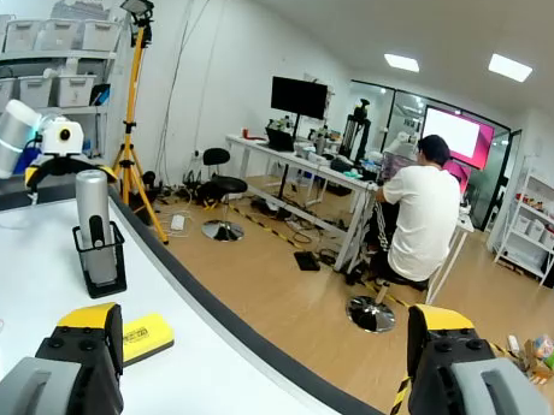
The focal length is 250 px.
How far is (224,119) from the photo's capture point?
10.158 feet

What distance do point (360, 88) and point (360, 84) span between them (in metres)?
0.091

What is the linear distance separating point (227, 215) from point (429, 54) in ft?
12.599

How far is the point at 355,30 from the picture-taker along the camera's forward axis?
307.8 centimetres

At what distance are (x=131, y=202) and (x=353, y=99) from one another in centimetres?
532.4

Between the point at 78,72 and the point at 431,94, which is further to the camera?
the point at 431,94

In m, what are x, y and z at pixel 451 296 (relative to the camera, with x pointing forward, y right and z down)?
(1.853, 1.624, 0.836)

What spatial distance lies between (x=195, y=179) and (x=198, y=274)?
5.659 feet

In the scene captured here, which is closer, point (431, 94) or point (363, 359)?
point (363, 359)

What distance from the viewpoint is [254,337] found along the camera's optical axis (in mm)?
348

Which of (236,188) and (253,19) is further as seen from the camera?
(253,19)

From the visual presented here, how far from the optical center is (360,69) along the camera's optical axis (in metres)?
5.035

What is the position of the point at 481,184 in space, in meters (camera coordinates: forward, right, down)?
(3.951, 4.197, -0.420)

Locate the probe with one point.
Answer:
(94, 217)

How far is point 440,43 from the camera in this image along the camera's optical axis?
2.424m

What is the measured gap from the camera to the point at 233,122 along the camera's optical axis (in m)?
3.216

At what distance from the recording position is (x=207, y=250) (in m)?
1.880

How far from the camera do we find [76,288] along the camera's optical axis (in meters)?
0.312
